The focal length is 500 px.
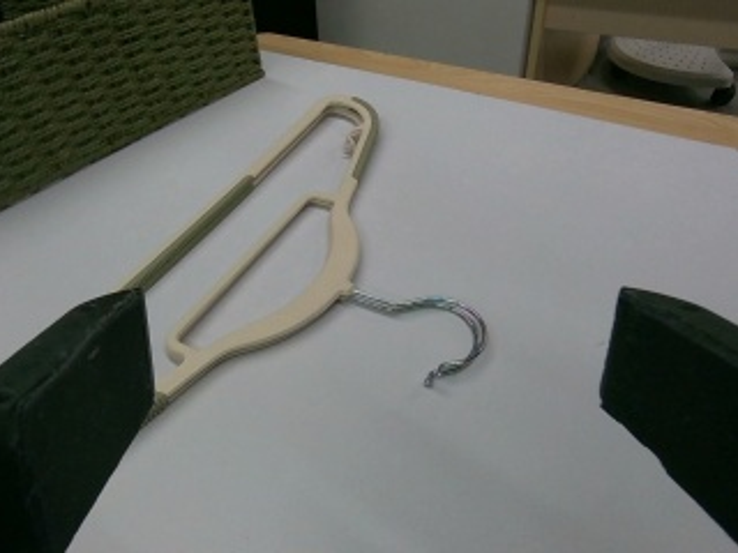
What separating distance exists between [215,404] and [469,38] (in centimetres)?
151.8

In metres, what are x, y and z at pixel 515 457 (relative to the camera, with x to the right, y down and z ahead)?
(0.060, 0.075, 0.212)

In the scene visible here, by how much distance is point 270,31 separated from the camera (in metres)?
1.37

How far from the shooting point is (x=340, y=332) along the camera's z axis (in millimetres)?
266

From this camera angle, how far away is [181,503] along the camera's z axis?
20.2 cm

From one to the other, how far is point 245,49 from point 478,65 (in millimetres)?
1201

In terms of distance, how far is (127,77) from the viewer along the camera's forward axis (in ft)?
1.35

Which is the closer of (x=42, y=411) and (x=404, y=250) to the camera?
(x=42, y=411)

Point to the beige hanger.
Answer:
(305, 263)

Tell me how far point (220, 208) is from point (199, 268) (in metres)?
0.05

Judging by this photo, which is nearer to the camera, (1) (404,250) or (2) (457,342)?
(2) (457,342)

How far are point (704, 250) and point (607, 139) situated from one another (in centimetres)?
12.8

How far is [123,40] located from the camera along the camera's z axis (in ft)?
1.31

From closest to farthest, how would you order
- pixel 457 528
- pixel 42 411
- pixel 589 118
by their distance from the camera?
1. pixel 42 411
2. pixel 457 528
3. pixel 589 118

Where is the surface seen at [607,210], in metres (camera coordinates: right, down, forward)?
(0.149, -0.041, 0.326)

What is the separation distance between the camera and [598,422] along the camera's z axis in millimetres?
221

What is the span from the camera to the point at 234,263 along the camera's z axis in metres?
0.31

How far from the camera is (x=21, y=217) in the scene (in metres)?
0.37
